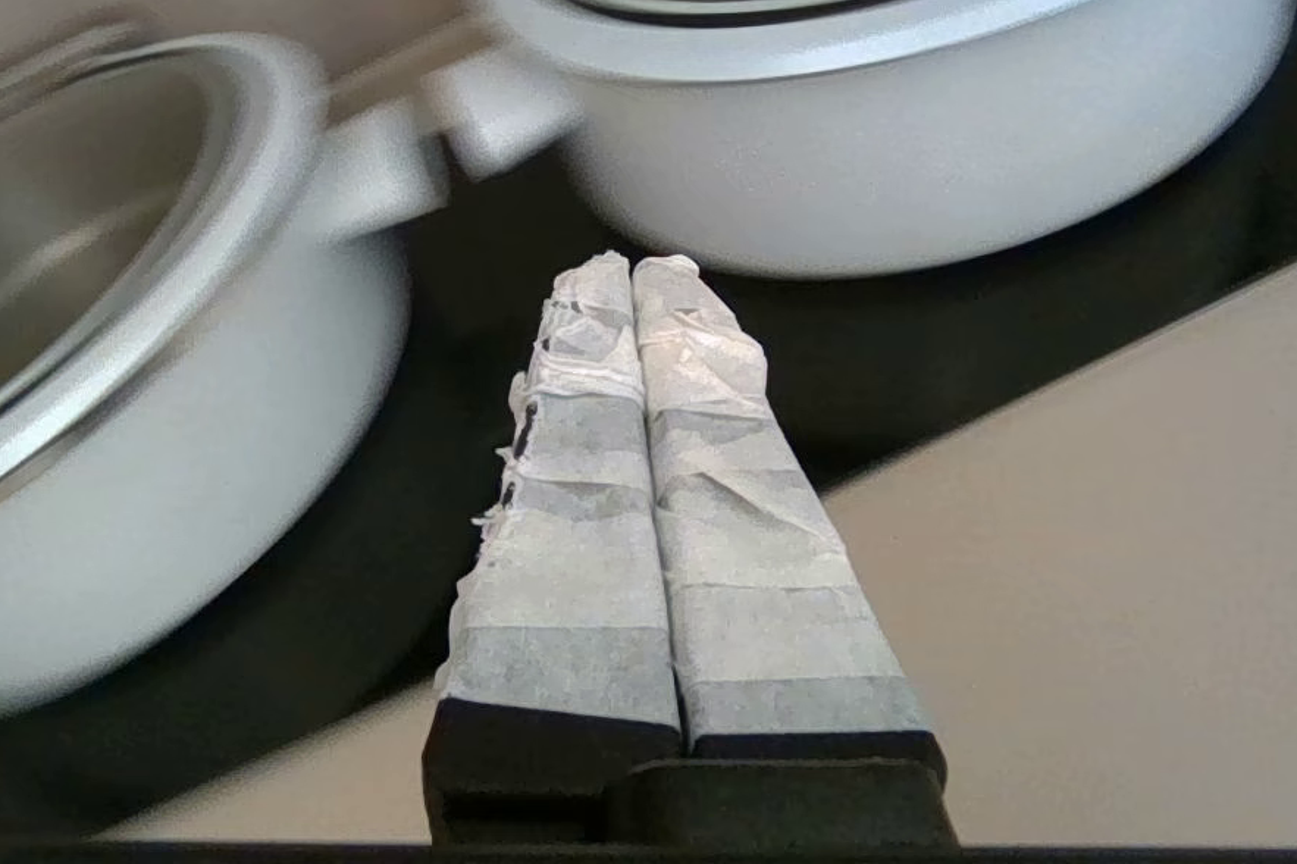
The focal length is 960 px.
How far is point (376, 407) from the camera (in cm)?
42.1
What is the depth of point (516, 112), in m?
0.381
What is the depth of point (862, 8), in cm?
29.1
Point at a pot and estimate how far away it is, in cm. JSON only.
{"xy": [931, 150], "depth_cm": 32.3}
